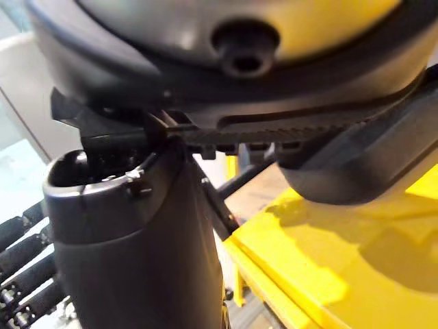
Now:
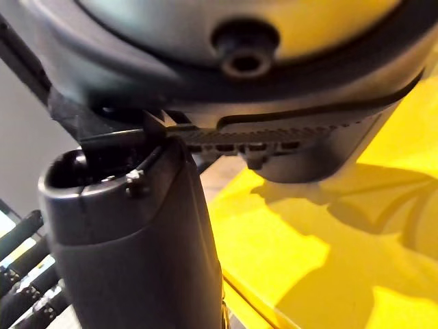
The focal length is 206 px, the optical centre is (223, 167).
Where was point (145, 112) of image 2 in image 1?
on the gripper
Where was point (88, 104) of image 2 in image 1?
on the gripper
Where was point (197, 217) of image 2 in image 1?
on the gripper
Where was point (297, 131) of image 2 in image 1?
on the gripper
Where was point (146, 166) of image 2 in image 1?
on the gripper
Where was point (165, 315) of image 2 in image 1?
on the gripper
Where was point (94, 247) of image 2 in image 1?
on the gripper
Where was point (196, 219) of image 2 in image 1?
on the gripper
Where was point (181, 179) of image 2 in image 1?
on the gripper
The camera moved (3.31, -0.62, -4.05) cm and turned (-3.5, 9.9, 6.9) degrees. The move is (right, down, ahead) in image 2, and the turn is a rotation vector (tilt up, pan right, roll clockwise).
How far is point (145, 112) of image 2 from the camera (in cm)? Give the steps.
Match in image 1: it moves with the camera, so can't triangulate
Depth: about 6.1 cm
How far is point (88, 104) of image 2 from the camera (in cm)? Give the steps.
Match in image 1: it moves with the camera, so can't triangulate
Depth: about 6.2 cm
